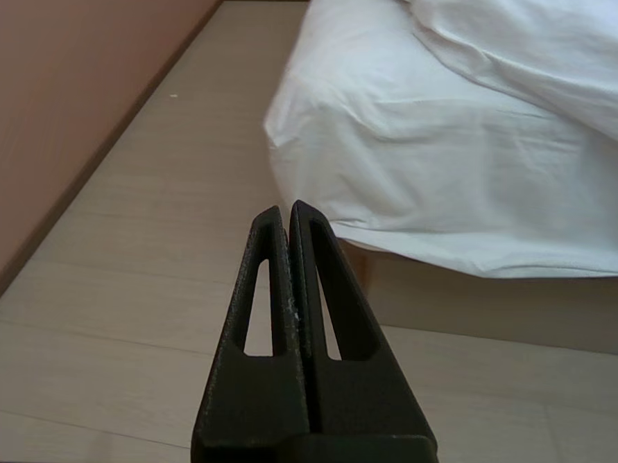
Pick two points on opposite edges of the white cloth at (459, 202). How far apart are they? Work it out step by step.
Actual size ≈ 26.0 cm
Opposite edges: (423, 261), (524, 101)
Size in the image = √((524 - 423)² + (261 - 101)²) = 189 px
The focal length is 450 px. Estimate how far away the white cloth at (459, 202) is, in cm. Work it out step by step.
Distance = focal length · actual size / size in the image = 450 · 26.0 / 189 = 61.9 cm
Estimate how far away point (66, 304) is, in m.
1.09
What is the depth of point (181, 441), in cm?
85.1
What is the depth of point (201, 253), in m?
1.20
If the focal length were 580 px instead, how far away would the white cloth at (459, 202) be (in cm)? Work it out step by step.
Distance = focal length · actual size / size in the image = 580 · 26.0 / 189 = 79.8 cm
